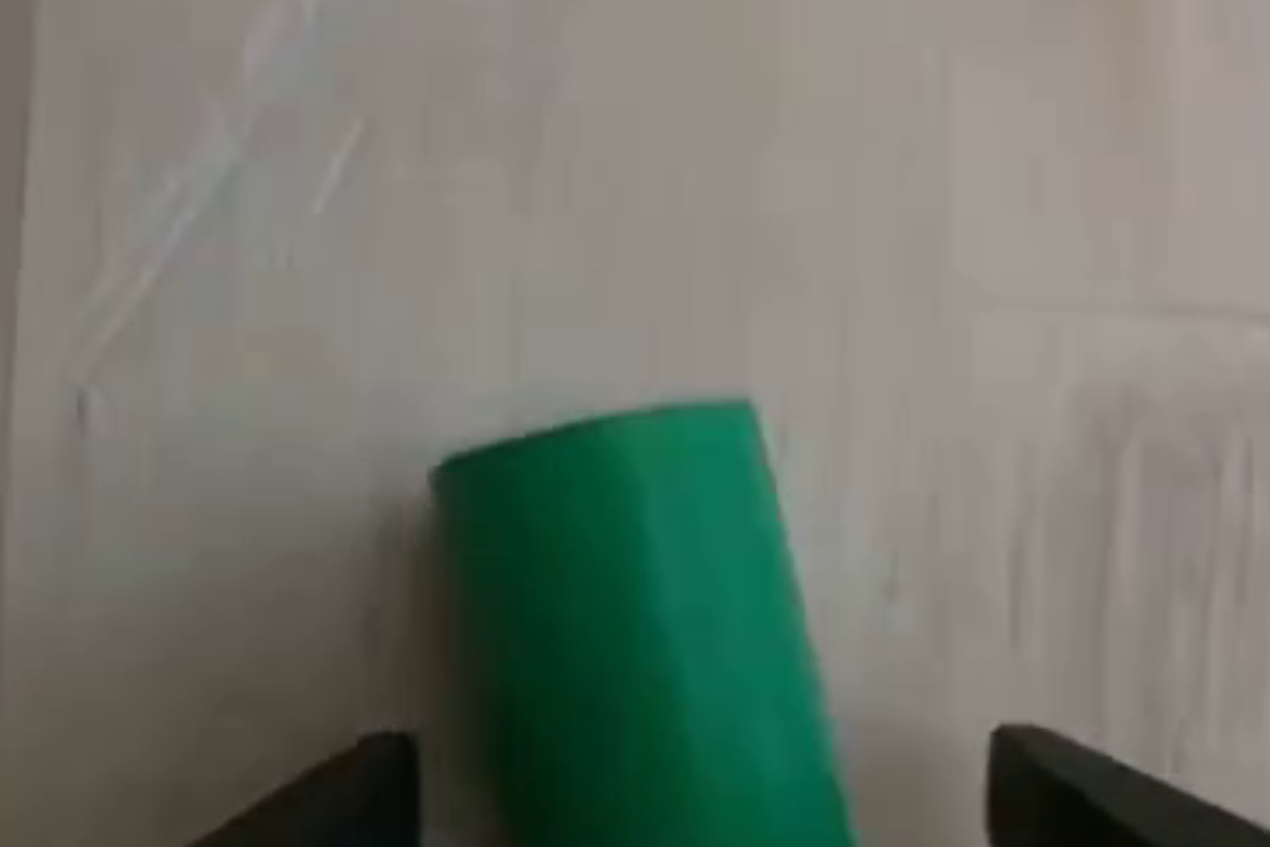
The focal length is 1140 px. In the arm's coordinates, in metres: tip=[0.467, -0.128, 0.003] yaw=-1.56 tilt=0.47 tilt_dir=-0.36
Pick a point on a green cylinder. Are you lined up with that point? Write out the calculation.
Green cylinder: pixel (669, 771)
Spot straight below the gripper: (699, 765)
Gap right in the image ≈ -0.008 m
Gap up in the image ≈ 0.001 m
Image right, in the arm's axes = (cos(yaw), sin(yaw)) = (cos(-1.56), sin(-1.56)) = (0.011, -1.000)
Image up, in the arm's axes = (-sin(yaw), cos(yaw)) = (1.000, 0.011)
Move = gap right * image right + gap up * image up = -0.008 * (0.011, -1.000) + 0.001 * (1.000, 0.011) = (0.001, 0.008) m
New position = tip + move = (0.467, -0.128) + (0.001, 0.008) = (0.468, -0.120) m
Length of the move = sqrt(0.001^2 + 0.008^2) = 0.008 m
Lined up (within 0.02 m)? 0.008 < 0.02, so yes
